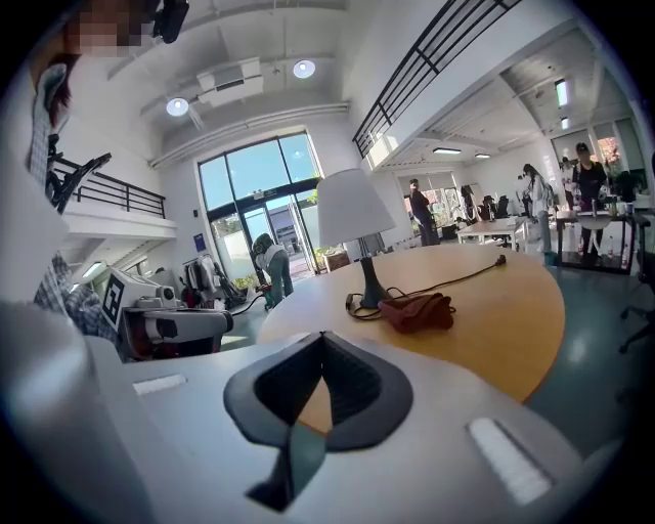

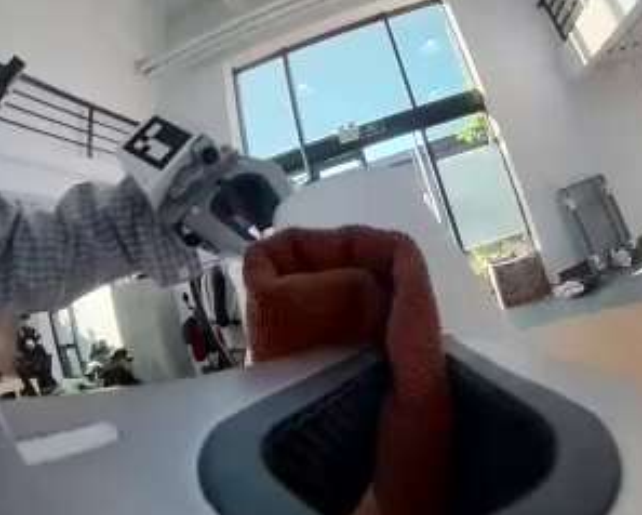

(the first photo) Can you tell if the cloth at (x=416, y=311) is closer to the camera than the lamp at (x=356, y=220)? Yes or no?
Yes
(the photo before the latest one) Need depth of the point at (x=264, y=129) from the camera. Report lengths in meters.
Roughly 3.3 m from the viewpoint.
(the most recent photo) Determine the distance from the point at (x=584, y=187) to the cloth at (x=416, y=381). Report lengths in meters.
I get 3.9 m.
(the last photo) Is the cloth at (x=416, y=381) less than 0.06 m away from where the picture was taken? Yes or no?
No
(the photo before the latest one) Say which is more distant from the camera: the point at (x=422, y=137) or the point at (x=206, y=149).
The point at (x=206, y=149), by depth.
